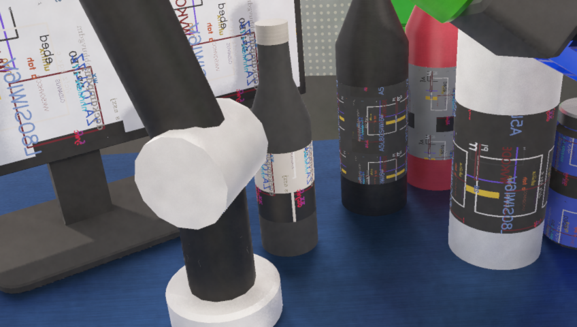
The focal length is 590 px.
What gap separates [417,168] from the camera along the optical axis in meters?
0.705

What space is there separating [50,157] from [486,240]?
450mm

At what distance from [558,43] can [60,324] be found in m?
0.463

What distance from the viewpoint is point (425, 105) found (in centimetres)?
66.5

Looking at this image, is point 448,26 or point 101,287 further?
point 448,26

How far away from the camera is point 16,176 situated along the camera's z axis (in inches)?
32.70

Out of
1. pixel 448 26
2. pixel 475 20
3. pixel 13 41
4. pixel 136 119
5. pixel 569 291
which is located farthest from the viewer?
pixel 136 119

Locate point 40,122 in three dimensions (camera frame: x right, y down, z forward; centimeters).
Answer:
(-25.6, -4.2, 61.3)

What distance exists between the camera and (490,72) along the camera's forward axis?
1.592ft

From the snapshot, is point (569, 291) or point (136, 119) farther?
point (136, 119)

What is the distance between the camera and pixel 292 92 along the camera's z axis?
54.8 cm

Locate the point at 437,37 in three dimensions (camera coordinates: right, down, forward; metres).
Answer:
(0.157, -0.133, 0.628)

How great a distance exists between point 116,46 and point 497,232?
0.366 meters

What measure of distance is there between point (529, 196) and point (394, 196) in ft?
0.534

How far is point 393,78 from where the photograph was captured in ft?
1.964

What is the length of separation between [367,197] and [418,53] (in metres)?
0.167

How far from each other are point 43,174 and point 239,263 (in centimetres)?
46.4

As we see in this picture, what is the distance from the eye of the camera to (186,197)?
436 mm

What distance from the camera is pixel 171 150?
1.385ft

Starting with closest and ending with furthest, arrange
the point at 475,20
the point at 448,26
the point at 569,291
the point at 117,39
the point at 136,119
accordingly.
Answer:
the point at 475,20 < the point at 117,39 < the point at 569,291 < the point at 448,26 < the point at 136,119

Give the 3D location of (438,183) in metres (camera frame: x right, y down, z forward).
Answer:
(0.177, 0.024, 0.701)

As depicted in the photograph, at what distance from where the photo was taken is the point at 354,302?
0.532m
